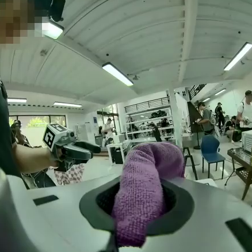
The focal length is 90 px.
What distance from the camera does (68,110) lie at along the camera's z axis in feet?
16.260

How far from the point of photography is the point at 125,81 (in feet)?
7.914

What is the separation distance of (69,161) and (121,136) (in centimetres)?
309.5

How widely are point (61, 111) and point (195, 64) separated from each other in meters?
6.624

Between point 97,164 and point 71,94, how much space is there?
3089mm

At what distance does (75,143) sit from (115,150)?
314.9 centimetres

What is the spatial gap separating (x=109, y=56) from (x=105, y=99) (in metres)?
2.937

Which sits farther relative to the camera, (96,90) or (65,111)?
(65,111)

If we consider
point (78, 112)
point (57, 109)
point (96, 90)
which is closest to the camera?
point (96, 90)

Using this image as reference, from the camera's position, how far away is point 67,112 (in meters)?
4.888

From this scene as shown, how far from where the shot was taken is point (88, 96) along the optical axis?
395.0 centimetres

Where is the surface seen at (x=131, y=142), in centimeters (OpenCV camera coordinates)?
(22.7, 70.3, 368.1)

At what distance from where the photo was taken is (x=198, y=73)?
243.0 centimetres

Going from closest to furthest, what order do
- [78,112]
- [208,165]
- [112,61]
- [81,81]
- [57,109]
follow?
[208,165], [112,61], [81,81], [57,109], [78,112]

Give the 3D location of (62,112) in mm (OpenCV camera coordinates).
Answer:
(-3730, -764, 4610)

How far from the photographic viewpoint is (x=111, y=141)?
11.162ft

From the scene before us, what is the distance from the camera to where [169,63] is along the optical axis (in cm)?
206.9

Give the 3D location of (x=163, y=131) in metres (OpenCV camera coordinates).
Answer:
(1.504, 0.221, 3.333)

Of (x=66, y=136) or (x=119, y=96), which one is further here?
(x=119, y=96)

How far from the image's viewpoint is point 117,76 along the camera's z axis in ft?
6.875

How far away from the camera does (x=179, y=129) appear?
3.132m

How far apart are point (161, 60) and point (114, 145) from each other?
3.032m

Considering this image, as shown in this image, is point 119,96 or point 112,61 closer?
point 112,61
